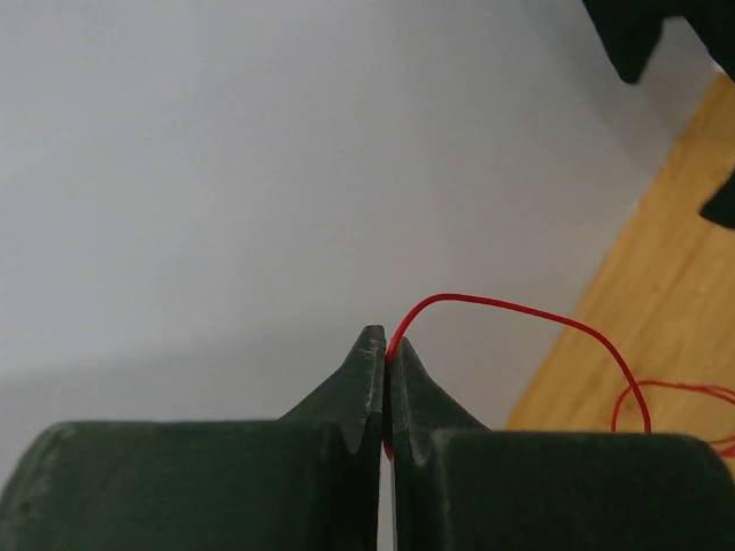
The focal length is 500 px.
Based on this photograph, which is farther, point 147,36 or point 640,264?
point 640,264

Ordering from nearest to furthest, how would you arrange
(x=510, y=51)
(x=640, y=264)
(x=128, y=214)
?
(x=128, y=214) → (x=510, y=51) → (x=640, y=264)

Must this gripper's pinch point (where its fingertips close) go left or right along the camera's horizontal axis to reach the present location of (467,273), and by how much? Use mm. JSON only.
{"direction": "right", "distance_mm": 120}

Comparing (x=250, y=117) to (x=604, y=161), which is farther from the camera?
(x=604, y=161)

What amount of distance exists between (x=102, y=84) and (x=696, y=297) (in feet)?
2.040

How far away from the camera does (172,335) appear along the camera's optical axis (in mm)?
548

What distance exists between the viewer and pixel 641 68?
0.485m

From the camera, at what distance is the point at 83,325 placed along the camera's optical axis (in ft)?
1.707

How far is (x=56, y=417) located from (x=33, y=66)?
0.352m

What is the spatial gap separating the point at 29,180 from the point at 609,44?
0.547 metres

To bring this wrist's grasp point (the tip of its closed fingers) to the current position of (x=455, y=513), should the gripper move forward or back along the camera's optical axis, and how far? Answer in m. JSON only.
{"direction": "back", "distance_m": 0.117}

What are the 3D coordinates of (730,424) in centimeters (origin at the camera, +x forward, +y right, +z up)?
(43.6, 33.6, -13.7)

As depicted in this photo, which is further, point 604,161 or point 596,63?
point 604,161

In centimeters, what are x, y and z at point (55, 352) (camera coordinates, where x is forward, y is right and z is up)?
(52.2, -32.1, -8.0)

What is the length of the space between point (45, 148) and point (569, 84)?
21.49 inches

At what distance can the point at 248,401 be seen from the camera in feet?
1.972

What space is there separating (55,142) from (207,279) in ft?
0.605

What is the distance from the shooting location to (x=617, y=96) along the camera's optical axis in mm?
584

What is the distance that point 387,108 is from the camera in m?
0.523

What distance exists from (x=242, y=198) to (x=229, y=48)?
14.1 centimetres

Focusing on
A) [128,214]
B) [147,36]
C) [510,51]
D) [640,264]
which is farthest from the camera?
[640,264]

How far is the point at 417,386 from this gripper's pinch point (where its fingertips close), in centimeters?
5.1

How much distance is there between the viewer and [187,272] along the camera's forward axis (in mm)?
530

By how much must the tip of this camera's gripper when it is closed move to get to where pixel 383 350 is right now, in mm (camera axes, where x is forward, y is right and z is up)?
(-27, -3, 1)

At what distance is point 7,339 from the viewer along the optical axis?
0.505m

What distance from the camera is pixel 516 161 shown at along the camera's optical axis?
1.905 feet

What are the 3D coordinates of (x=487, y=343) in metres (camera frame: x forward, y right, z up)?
(0.660, 0.162, -0.092)
